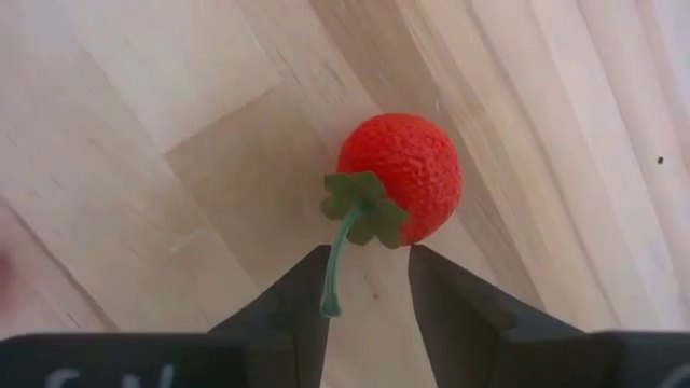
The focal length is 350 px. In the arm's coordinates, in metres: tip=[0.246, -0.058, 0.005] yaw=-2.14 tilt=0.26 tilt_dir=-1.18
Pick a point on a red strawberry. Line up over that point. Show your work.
Red strawberry: at (404, 171)
Going straight down, the gripper lands at: (363, 239)
Gap right in the image ≈ 0.004 m
Gap up in the image ≈ 0.027 m
Image right, in the arm's axes = (cos(yaw), sin(yaw)) = (cos(-2.14), sin(-2.14)) = (-0.539, -0.842)
Image up, in the arm's axes = (-sin(yaw), cos(yaw)) = (0.842, -0.539)
Move = gap right × image right + gap up × image up = 0.004 × (-0.539, -0.842) + 0.027 × (0.842, -0.539) = (0.021, -0.018) m
Target = tip + move = (0.246, -0.058) + (0.021, -0.018) = (0.267, -0.076) m
Distance to move = √(0.021² + (-0.018)²) = 0.028 m
Lined up before moving (within 0.02 m)? 0.028 ≥ 0.02, so no
